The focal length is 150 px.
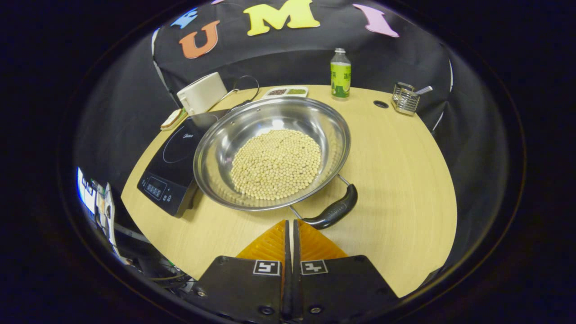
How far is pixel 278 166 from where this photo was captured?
10.65 inches

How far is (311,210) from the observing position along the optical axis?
0.218m

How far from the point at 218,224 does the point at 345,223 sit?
0.218 metres

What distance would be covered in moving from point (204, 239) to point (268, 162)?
21.6 cm

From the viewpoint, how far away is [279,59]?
21.42 inches

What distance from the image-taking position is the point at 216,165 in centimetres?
26.6

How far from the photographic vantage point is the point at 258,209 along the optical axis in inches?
6.26

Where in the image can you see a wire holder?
[405, 99]

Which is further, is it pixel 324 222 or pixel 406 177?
pixel 406 177

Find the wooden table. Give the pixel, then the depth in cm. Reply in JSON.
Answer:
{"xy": [396, 180], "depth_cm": 21.7}

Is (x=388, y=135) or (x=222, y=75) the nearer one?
(x=388, y=135)

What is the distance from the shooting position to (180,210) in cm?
19.7

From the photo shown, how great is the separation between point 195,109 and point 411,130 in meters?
0.777

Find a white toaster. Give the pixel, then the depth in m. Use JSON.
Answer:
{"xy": [203, 92], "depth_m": 0.460}

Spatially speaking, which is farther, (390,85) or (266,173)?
(390,85)

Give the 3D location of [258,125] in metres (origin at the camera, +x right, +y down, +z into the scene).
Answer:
(-0.073, -0.110, 0.332)

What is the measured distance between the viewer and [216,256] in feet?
0.596

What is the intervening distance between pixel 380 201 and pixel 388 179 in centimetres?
5.4

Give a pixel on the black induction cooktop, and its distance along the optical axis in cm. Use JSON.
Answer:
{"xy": [173, 158], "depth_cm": 28.2}

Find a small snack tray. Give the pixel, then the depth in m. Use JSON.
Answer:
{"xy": [286, 91], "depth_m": 0.491}

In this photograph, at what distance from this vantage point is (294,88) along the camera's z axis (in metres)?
0.500

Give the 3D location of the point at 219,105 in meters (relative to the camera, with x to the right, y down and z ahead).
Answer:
(-0.321, -0.318, 0.561)

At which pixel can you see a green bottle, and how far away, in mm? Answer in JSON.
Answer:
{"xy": [341, 74], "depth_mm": 332}
